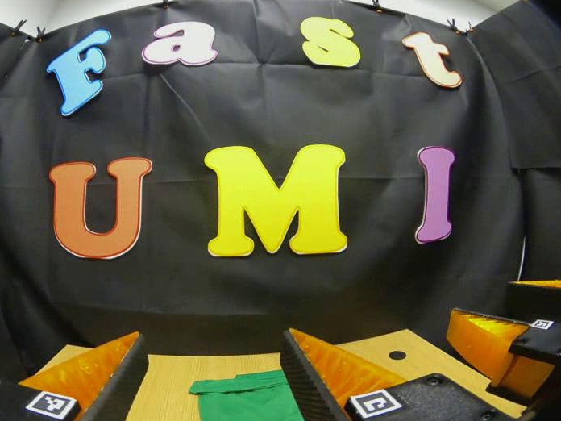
Prompt: Which sits further from the lens, the green shirt at (247,415) or point (168,136)? Answer in a sentence.
Response: Of the two, point (168,136) and the green shirt at (247,415), the farther is point (168,136).

Prompt: Give the depth of point (415,298) relative to the camera. Give it in cm. Answer in a sentence.
Response: Seen from the camera, point (415,298) lies at a depth of 67.6 centimeters.

Prompt: How far off is point (270,137) from whoever took this picture? Give it in cm. Answer in a sentence.
Response: Seen from the camera, point (270,137) lies at a depth of 56.5 centimeters.

